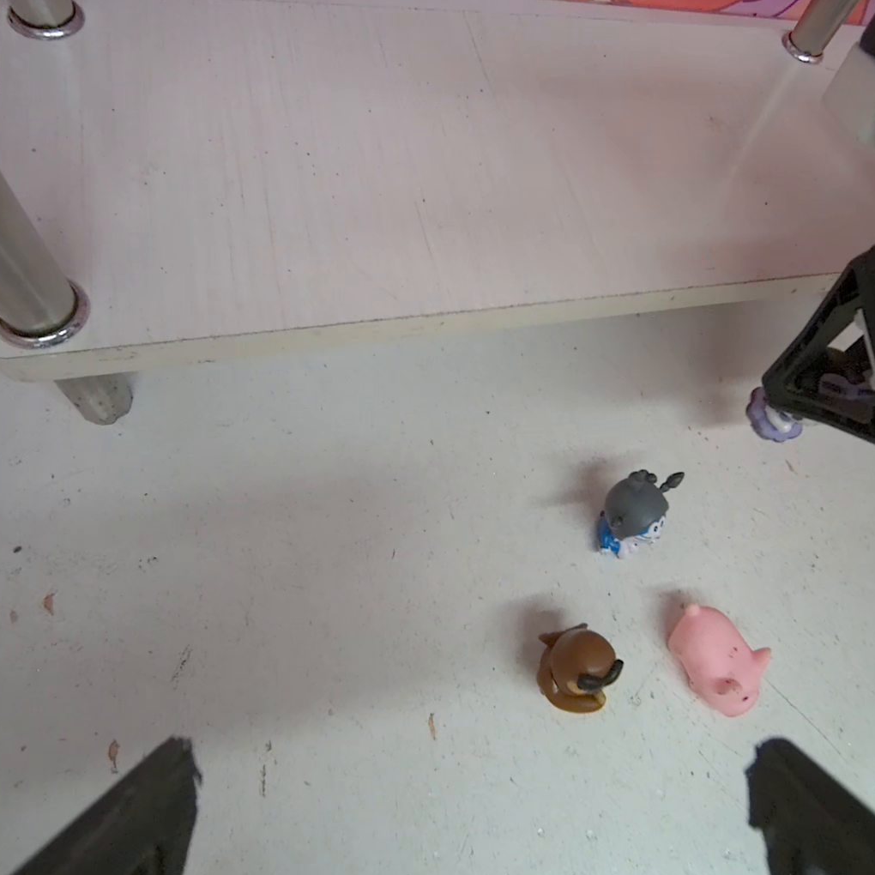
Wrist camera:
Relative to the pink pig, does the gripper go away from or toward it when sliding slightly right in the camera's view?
Toward
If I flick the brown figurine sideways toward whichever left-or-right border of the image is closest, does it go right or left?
Right
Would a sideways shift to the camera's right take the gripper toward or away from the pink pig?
Toward
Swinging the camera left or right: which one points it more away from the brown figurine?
Left
